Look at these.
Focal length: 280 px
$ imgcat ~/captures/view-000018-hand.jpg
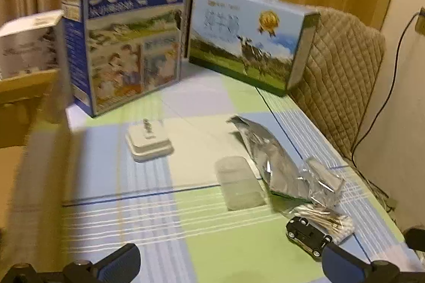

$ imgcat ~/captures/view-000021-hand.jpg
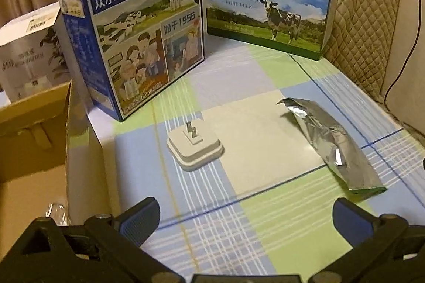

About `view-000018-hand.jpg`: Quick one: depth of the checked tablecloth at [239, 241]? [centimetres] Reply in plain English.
From the look of it, the checked tablecloth at [239, 241] is 33.5 centimetres from the camera.

